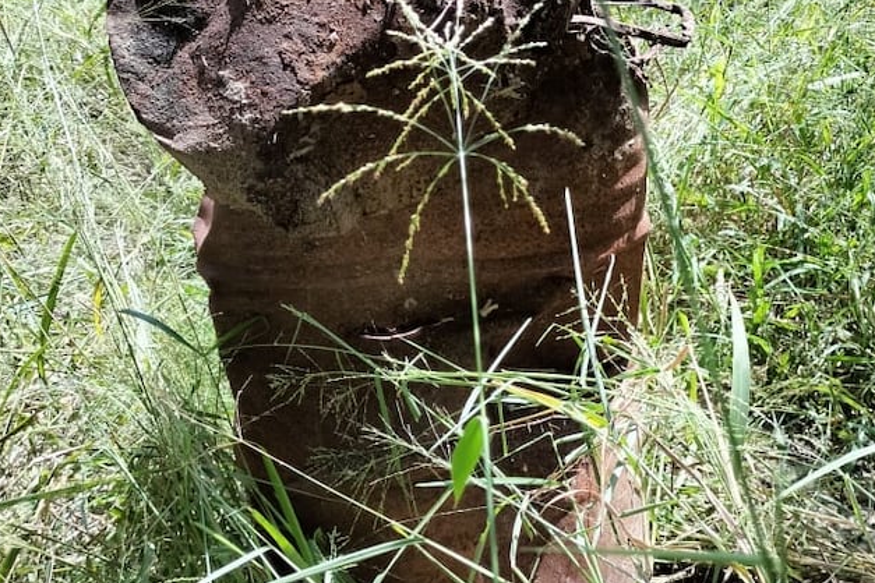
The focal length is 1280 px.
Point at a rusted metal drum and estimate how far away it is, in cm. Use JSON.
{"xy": [406, 235], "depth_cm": 117.4}
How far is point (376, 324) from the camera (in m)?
1.217
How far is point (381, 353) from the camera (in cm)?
120.7
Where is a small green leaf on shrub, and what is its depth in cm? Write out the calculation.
Location: (468, 455)
Endpoints: (454, 502), (477, 417)
Size in the image = √((477 - 454)² + (502 - 417)²) = 88 px
True size ≈ 6.0 cm
Distance from the camera = focal length × true size / size in the image = 1280 × 6.0 / 88 = 87.3 cm
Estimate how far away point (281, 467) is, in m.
1.276
